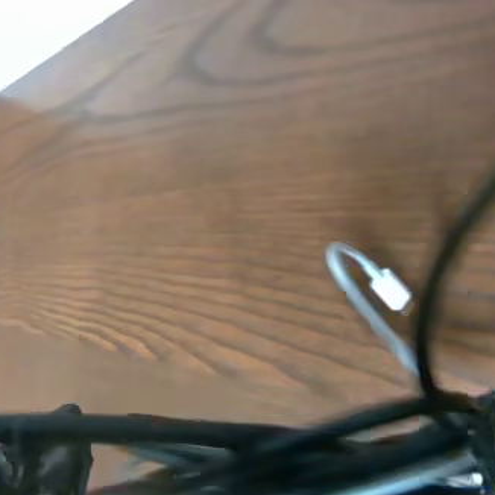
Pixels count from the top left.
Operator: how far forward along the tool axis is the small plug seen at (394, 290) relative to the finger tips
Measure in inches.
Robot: 7
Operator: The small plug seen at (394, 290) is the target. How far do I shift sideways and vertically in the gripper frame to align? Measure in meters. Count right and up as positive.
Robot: [0.07, -0.05]
